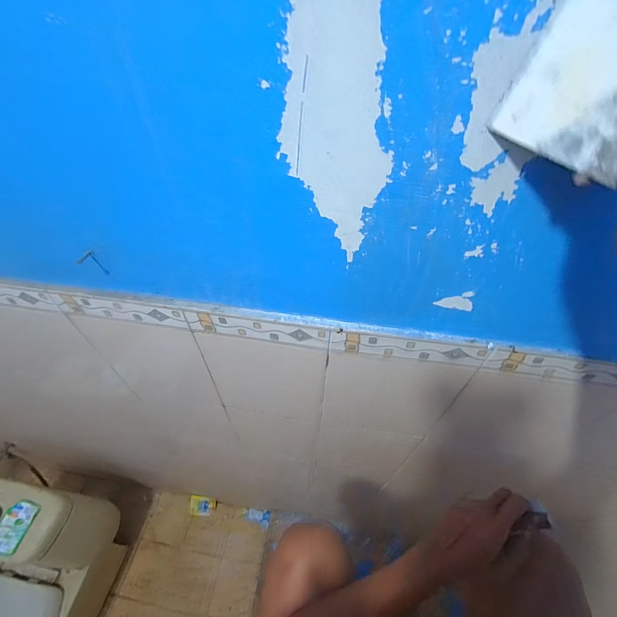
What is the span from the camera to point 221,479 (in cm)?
155.7

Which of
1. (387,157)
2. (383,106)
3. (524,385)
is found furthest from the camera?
(524,385)

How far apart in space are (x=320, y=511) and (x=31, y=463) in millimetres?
1224

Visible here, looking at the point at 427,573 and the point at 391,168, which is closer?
the point at 391,168

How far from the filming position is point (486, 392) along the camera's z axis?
1.416 ft

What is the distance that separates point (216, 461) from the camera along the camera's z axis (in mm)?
1579

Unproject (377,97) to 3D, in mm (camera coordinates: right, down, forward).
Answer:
(47, -143, 205)

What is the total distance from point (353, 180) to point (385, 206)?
0.120 ft

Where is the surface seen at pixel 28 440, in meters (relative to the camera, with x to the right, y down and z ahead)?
(-1.176, 0.552, 1.273)

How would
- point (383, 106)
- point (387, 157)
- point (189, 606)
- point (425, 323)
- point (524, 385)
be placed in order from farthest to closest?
point (189, 606) → point (524, 385) → point (425, 323) → point (387, 157) → point (383, 106)

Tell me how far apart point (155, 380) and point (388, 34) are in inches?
66.76

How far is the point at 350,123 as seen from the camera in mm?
219

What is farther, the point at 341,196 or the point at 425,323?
the point at 425,323

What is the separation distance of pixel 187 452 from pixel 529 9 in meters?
1.832

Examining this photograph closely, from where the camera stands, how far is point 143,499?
146.8 cm

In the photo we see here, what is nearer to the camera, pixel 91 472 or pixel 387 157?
pixel 387 157

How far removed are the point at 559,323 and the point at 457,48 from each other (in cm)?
29.2

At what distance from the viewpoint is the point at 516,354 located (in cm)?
36.9

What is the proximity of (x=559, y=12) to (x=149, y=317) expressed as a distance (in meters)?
0.477

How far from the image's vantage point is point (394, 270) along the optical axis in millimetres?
313

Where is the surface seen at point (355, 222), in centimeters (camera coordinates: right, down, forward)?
(4.2, -7.8, 27.6)

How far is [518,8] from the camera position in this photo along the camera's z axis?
0.545 ft

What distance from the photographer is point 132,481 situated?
1484 millimetres
